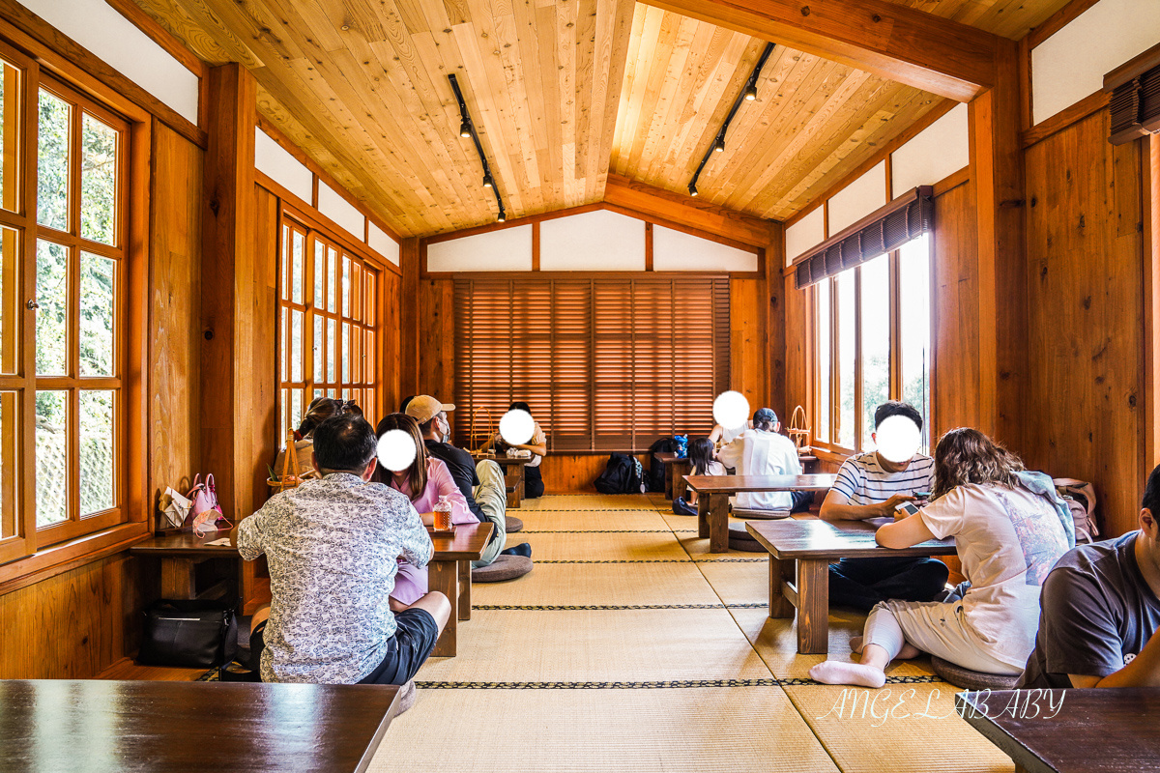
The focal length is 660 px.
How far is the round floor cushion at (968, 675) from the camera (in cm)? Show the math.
Edge pixels: (932, 666), (1015, 685)
Physical size ≈ 31.4 cm
Apparent size = √((1015 − 932)² + (685 − 666)²) = 85 px
Depth = focal length × physical size ÷ apparent size = 660 × 31.4 ÷ 85 = 243.8 cm
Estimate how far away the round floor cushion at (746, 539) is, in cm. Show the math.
Edge pixels: (729, 547), (765, 548)
Physical size ≈ 24.8 cm
Apparent size = √((765 − 729)² + (548 − 547)²) = 36 px
Depth = focal length × physical size ÷ apparent size = 660 × 24.8 ÷ 36 = 454.7 cm
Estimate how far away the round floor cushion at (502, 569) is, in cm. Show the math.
Edge pixels: (472, 570), (533, 565)
Physical size ≈ 35.5 cm
Apparent size = √((533 − 472)² + (570 − 565)²) = 61 px
Depth = focal length × physical size ÷ apparent size = 660 × 35.5 ÷ 61 = 384.1 cm
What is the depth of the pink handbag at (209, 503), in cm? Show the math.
Edge pixels: (200, 474), (200, 536)
Physical size ≈ 30.1 cm
Apparent size = 536 − 474 = 62 px
Depth = focal length × physical size ÷ apparent size = 660 × 30.1 ÷ 62 = 320.4 cm
